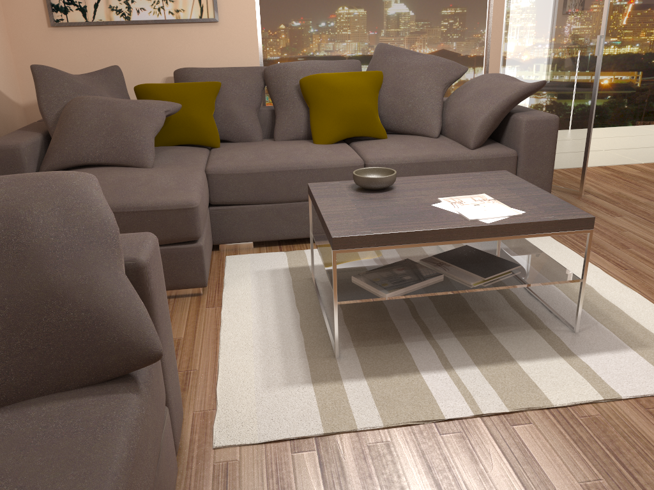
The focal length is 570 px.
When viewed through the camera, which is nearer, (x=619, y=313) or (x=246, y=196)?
(x=619, y=313)

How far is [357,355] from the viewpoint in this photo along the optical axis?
2435 millimetres

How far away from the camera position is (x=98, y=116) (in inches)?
134

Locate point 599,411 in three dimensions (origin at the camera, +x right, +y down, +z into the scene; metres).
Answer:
(0.99, 0.60, 2.05)

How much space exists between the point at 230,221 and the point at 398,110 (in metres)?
1.49

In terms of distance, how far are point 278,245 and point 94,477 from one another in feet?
8.88

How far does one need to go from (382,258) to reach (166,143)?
204 centimetres

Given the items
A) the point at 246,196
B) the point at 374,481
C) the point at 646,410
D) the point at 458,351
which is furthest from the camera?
the point at 246,196

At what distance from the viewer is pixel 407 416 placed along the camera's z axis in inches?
80.3

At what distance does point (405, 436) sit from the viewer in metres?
1.96

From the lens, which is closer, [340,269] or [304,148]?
[340,269]

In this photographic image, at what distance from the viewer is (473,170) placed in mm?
3684

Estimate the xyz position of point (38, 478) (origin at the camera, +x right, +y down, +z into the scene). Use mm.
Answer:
(-533, 431, 1046)

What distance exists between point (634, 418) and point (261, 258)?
2.19 metres

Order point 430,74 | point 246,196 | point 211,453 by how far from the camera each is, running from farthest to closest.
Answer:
1. point 430,74
2. point 246,196
3. point 211,453

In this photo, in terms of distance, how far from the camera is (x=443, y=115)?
13.2 feet

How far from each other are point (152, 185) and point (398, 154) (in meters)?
1.55

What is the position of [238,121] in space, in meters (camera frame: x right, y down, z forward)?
(-0.65, -0.91, 4.18)

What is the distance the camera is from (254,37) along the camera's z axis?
458cm

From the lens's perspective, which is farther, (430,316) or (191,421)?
(430,316)

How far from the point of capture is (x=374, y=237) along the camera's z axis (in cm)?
225

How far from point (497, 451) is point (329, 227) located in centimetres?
104

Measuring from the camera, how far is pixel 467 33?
4.85 m
